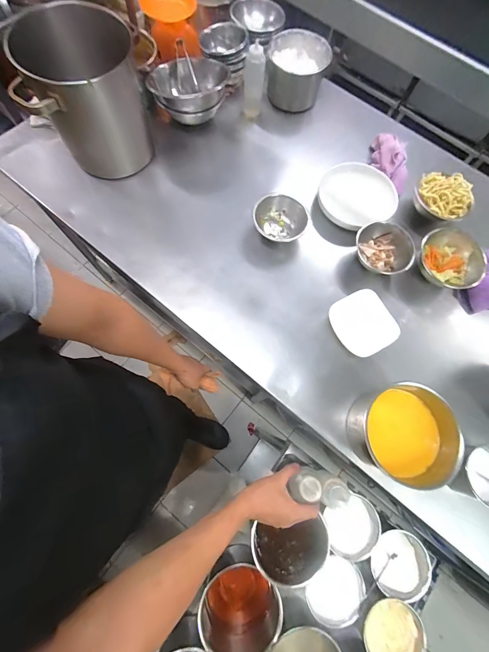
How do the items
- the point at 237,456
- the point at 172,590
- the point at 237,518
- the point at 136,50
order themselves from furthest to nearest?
the point at 237,456 → the point at 136,50 → the point at 237,518 → the point at 172,590

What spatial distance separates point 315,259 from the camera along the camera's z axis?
775mm

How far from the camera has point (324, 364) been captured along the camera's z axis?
69.8 centimetres

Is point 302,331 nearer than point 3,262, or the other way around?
point 3,262

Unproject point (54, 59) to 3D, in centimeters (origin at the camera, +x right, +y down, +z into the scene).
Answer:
(-53.4, -75.0, 79.1)

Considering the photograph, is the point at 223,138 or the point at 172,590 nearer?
the point at 172,590

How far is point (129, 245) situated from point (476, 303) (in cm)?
95.6

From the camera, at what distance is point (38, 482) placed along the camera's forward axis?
1.678 ft

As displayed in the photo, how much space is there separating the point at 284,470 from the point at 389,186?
0.81m

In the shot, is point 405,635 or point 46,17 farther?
point 46,17

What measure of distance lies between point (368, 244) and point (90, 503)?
2.856 ft

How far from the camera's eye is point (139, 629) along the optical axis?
0.973ft

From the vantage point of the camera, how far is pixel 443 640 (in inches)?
51.34

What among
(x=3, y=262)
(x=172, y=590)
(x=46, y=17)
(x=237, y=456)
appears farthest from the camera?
(x=237, y=456)

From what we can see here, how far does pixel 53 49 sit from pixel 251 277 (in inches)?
32.21

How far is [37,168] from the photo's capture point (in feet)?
2.81

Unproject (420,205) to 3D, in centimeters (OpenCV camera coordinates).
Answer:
(49.2, -33.8, 78.8)

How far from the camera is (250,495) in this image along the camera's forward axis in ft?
1.60

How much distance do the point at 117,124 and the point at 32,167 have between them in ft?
1.21

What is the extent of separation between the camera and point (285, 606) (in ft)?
1.99

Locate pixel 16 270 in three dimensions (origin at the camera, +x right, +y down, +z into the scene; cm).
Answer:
(-18.7, -4.5, 23.0)

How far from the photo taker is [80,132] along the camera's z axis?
707 mm

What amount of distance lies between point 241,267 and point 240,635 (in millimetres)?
806
